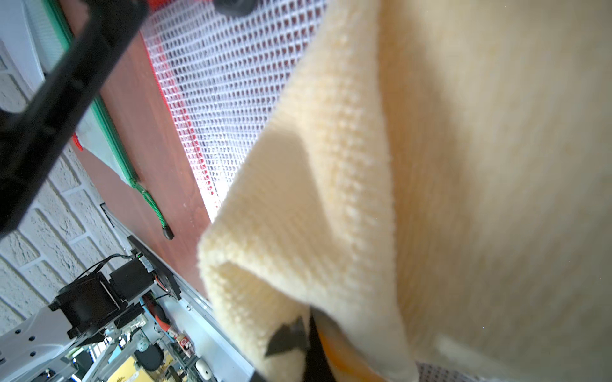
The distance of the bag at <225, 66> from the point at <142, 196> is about 22.5 cm.
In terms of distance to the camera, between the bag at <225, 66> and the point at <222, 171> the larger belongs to the point at <222, 171>.
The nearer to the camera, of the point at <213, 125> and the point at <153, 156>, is the point at <213, 125>.
